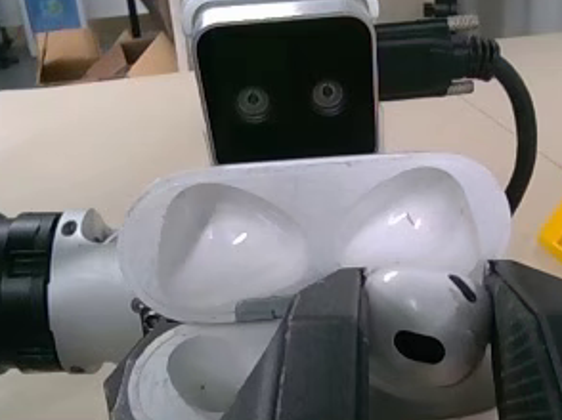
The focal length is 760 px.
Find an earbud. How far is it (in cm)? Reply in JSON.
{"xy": [427, 315], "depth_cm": 9.5}
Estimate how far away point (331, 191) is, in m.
0.109
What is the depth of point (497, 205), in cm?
10.6
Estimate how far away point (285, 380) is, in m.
0.070
